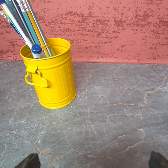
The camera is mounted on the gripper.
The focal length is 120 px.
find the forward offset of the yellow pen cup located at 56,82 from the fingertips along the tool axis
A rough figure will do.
Approx. 6 in.

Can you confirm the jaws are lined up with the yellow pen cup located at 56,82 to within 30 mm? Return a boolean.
False

